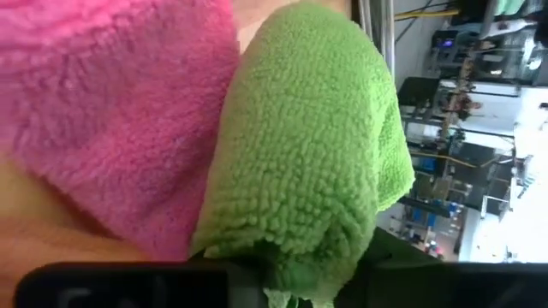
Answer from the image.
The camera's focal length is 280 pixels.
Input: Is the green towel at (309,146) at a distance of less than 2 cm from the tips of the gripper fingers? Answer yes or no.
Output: No
